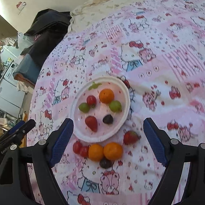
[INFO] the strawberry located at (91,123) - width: 4.1 cm
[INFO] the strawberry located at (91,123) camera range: 27.8 cm
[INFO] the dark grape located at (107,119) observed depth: 27.1 cm
